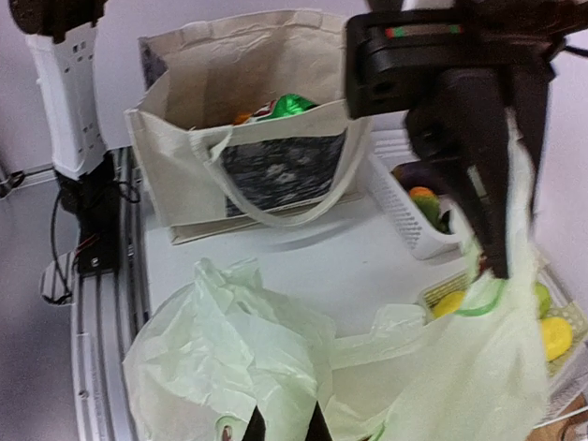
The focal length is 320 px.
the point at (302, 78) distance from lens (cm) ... 51.8
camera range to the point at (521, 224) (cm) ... 9.4
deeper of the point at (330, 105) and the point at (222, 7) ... point at (222, 7)
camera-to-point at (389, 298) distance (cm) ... 46.2
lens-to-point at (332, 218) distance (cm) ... 55.9
